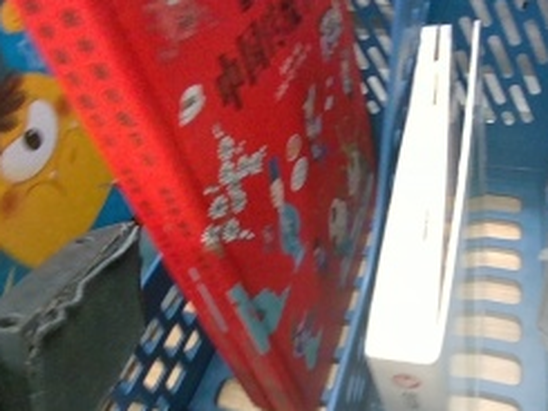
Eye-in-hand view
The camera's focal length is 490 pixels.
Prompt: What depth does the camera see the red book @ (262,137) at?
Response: Approximately 166 millimeters.

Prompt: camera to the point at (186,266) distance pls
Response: It's 159 millimeters away.

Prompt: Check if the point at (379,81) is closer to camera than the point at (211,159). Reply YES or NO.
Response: NO.

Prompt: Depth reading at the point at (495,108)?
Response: Somewhere near 284 millimeters.

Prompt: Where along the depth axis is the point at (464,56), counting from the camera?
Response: It's roughly 267 millimeters from the lens.

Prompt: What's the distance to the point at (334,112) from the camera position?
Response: It's 236 millimeters away.

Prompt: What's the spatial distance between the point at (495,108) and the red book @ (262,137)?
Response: I'd say 183 millimeters.

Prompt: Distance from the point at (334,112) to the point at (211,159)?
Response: Around 114 millimeters.

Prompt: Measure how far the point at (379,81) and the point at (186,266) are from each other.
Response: 193 millimeters

